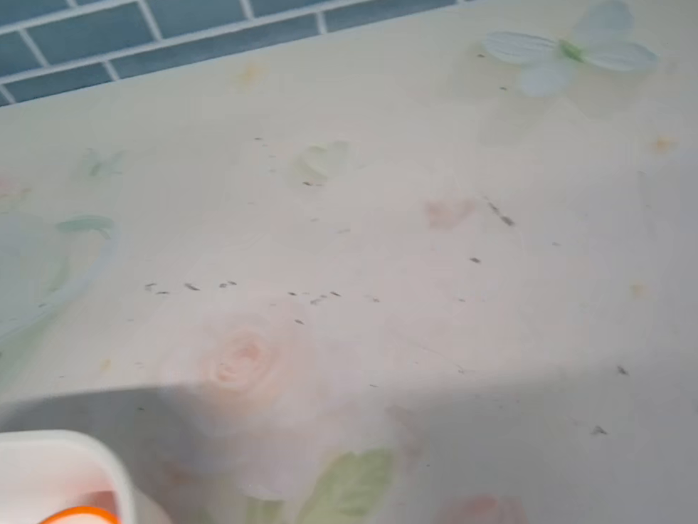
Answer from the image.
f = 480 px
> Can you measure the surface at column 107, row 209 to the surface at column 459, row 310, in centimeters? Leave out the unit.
27.6
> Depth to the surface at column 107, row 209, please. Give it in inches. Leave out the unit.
14.6
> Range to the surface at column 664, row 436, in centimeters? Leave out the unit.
21.1
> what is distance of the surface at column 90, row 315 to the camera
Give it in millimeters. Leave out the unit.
309
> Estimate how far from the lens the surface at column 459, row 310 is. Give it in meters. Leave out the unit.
0.266
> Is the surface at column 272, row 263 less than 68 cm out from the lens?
Yes
